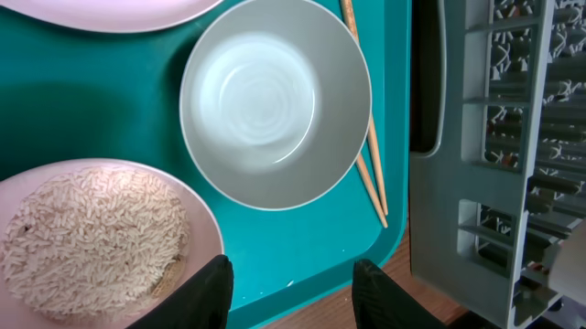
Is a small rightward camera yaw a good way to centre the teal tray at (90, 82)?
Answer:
no
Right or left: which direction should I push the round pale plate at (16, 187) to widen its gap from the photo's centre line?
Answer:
left
